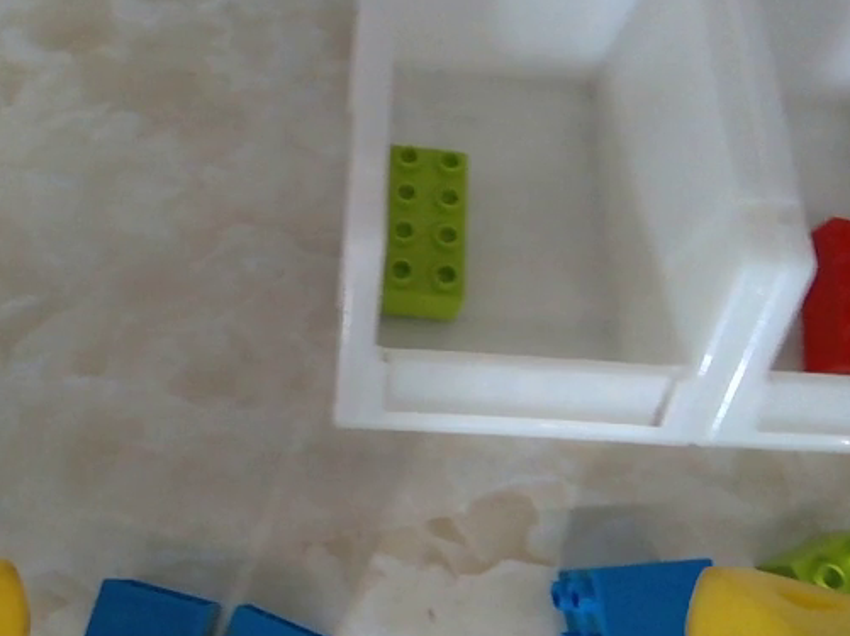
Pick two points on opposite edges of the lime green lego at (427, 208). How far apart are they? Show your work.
True size ≈ 6.5 cm
Edges: (422, 317), (431, 150)
Size in pixels = √((431 − 422)² + (317 − 150)²) = 167 px
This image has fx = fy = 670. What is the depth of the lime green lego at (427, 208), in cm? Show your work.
Distance from the camera = focal length × true size / size in pixels = 670 × 6.5 / 167 = 26.1 cm
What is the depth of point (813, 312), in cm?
26.2
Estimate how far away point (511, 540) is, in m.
0.23
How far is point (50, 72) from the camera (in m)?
0.28
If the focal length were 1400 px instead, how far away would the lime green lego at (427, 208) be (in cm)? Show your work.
Distance from the camera = focal length × true size / size in pixels = 1400 × 6.5 / 167 = 54.5 cm
